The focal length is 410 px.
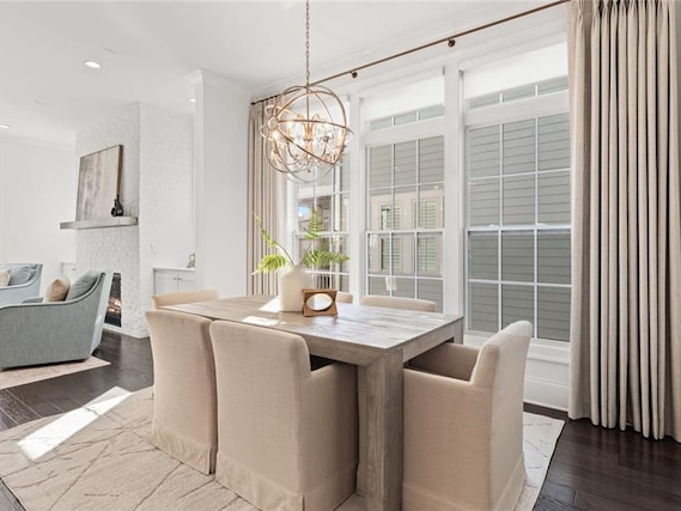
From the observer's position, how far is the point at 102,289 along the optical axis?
4323mm

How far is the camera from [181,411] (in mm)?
2235

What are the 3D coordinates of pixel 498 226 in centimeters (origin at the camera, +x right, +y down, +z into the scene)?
(129, -23, 332)

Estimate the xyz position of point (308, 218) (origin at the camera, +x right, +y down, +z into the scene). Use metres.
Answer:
(-0.36, -0.42, 4.62)

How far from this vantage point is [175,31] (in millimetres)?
3529

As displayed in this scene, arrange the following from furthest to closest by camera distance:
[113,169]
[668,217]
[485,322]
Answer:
[113,169] > [485,322] > [668,217]

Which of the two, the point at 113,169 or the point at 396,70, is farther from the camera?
the point at 113,169

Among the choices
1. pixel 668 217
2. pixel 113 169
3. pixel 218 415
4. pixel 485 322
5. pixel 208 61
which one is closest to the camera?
pixel 218 415

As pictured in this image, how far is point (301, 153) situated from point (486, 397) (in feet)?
5.96

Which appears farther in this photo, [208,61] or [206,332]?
[208,61]

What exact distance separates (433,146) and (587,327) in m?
1.91

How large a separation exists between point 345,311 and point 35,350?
3.20m

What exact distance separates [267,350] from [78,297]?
11.1ft

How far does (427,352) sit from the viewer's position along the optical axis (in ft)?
7.26

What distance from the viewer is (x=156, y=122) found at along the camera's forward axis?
542 cm

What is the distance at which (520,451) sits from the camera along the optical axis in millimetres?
1976

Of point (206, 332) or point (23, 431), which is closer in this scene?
point (206, 332)

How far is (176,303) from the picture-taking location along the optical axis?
10.1 ft

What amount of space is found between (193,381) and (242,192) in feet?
9.84

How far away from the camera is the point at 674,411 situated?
242 cm

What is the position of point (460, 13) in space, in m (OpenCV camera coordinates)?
(0.94, -1.89, 3.19)

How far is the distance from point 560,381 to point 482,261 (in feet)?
3.48

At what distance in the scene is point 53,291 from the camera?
420cm
